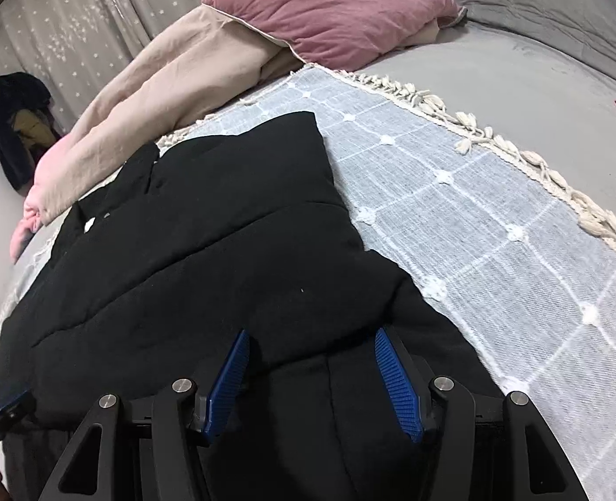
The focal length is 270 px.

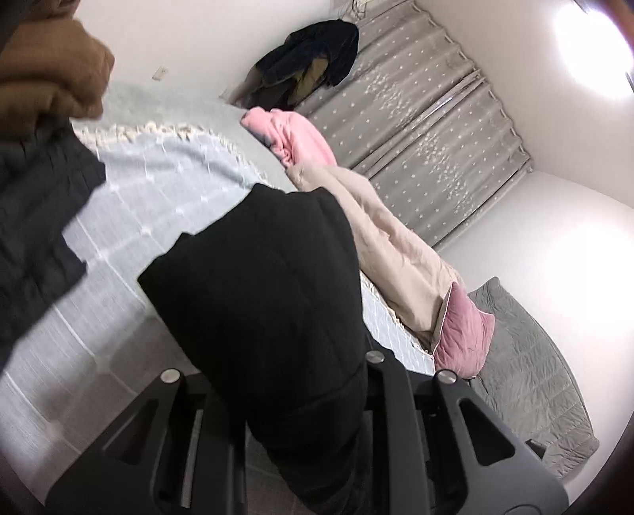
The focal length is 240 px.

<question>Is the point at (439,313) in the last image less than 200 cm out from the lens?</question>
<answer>Yep</answer>
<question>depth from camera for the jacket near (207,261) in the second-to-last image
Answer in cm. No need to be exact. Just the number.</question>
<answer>14</answer>
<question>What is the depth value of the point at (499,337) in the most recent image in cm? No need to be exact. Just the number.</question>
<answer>122</answer>
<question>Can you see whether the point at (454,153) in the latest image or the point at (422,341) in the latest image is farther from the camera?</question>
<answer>point at (454,153) in the latest image</answer>
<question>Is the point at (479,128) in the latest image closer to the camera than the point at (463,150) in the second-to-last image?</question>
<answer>Nope</answer>
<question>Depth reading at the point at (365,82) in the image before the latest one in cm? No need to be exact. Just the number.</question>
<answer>34</answer>
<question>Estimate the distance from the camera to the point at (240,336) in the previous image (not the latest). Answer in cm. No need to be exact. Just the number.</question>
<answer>11</answer>
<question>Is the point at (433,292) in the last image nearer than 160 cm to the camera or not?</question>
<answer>Yep</answer>
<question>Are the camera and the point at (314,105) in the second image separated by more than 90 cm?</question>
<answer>Yep</answer>
